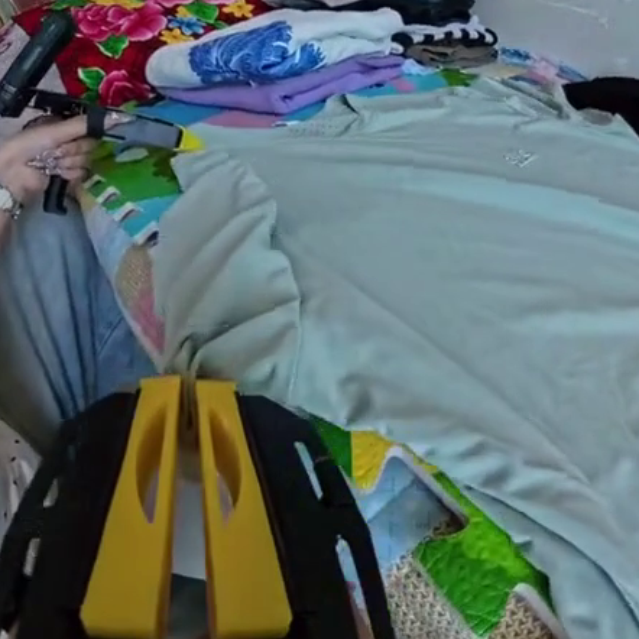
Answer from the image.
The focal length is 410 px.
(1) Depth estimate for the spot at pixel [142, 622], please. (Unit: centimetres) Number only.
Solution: 4.7
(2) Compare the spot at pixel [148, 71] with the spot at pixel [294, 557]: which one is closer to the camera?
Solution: spot at pixel [294, 557]
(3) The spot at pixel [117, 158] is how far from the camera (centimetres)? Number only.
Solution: 66.4
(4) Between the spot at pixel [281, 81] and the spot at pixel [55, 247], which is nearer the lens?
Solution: spot at pixel [55, 247]
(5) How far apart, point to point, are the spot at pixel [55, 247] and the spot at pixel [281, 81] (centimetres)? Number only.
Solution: 48.3
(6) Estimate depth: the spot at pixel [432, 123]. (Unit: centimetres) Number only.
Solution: 59.5
